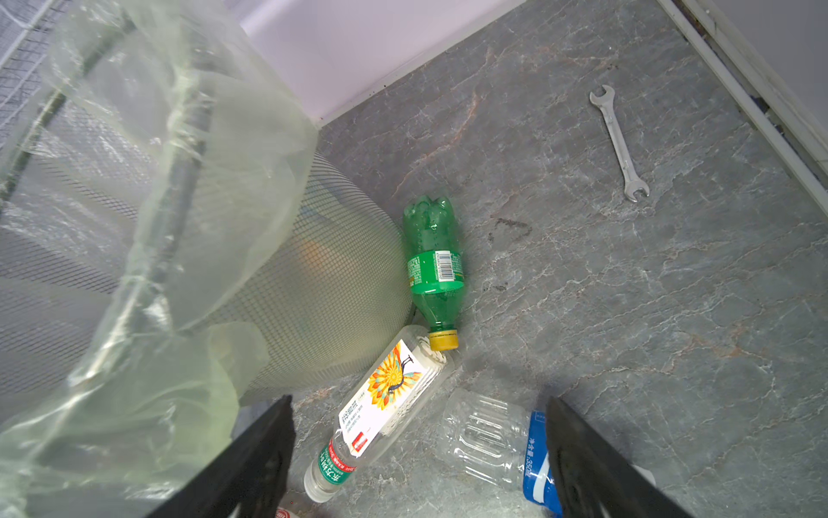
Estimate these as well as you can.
Sideways adjustment for the spanner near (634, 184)? Round it. right 0.22 m
How far does the hand need to go straight ahead to be even with the green bottle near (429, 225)? Round it. 0.24 m
Before grasping the green bottle, does the gripper need to go left? nope
In the direction the gripper is pointing, how far off is the spanner? Round it. 0.23 m
